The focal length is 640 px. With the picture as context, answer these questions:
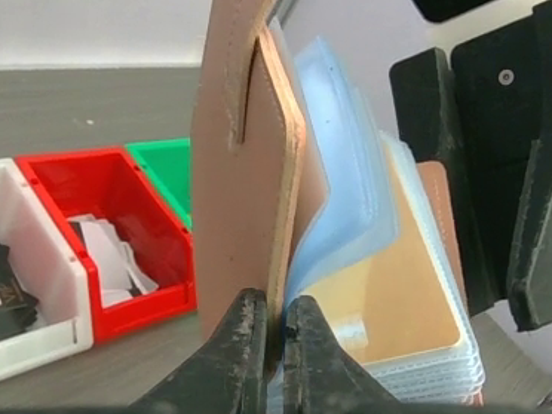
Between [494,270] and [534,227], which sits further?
[494,270]

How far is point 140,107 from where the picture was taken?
0.877 metres

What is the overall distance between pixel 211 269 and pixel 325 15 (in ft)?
3.102

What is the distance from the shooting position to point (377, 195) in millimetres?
153

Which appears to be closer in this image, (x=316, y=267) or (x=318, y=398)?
(x=318, y=398)

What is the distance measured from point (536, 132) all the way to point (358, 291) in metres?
0.115

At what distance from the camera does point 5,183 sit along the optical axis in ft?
1.866

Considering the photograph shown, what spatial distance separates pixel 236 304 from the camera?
12.7cm

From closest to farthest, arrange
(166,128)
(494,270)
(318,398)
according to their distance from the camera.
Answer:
(318,398)
(494,270)
(166,128)

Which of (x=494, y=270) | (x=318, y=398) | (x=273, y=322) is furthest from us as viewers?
(x=494, y=270)

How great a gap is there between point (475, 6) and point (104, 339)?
16.30 inches

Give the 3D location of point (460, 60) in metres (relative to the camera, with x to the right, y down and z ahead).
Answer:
(0.071, -0.056, 0.247)

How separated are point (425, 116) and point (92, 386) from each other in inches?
16.30

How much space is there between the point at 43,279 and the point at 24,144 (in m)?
0.225

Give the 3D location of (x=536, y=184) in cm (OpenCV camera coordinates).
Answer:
(7.5, -0.6, 18.3)

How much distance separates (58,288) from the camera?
537 mm

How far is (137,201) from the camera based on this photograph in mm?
647

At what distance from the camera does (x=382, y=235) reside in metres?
0.151

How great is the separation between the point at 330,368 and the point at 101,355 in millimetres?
512

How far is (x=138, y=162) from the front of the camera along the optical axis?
2.171 ft

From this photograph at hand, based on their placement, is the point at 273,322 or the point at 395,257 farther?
the point at 395,257

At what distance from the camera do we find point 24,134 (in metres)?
0.727

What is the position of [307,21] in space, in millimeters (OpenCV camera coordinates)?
(54, -308, 1077)
